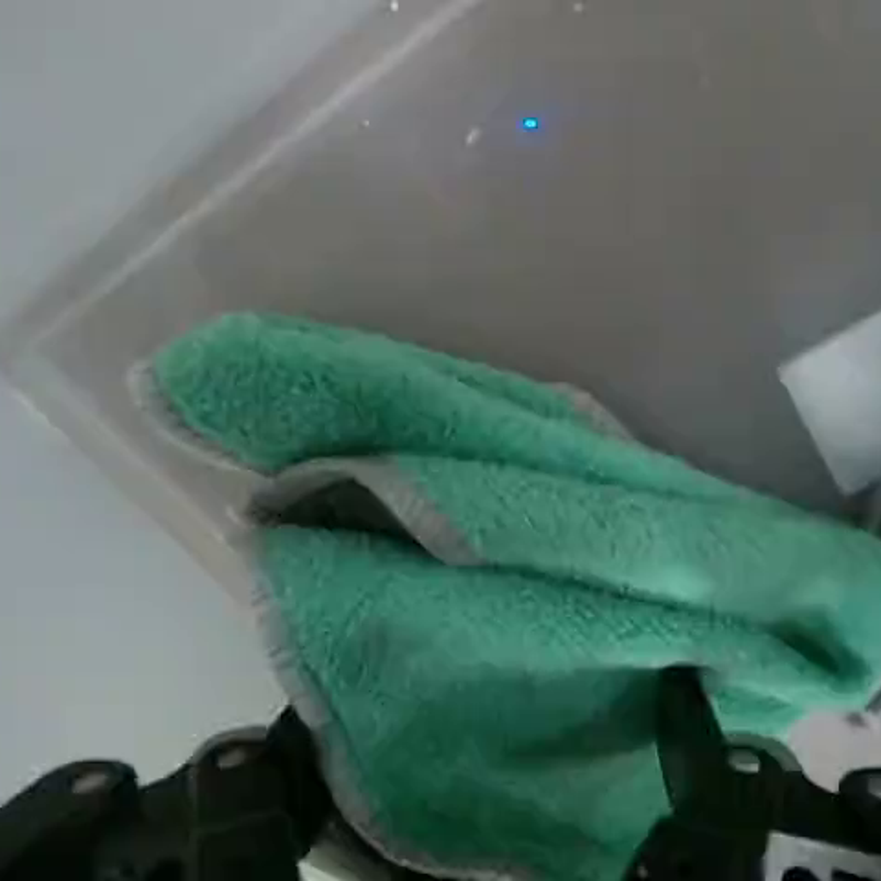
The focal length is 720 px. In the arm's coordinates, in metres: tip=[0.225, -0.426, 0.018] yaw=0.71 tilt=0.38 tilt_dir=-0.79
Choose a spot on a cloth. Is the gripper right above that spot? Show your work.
Cloth: pixel (485, 568)
Where the gripper would land: (510, 681)
Gap right in the image ≈ -0.001 m
Gap up in the image ≈ 0.052 m
Image right, in the arm's axes = (cos(yaw), sin(yaw)) = (cos(0.71), sin(0.71)) = (0.758, 0.652)
Image up, in the arm's axes = (-sin(yaw), cos(yaw)) = (-0.652, 0.758)
Move = gap right * image right + gap up * image up = -0.001 * (0.758, 0.652) + 0.052 * (-0.652, 0.758) = (-0.035, 0.039) m
Goal = tip + move = (0.225, -0.426) + (-0.035, 0.039) = (0.190, -0.387) m
Length of the move = sqrt((-0.035)^2 + 0.039^2) = 0.052 m
Lined up (within 0.02 m)? 0.052 >= 0.02, so no
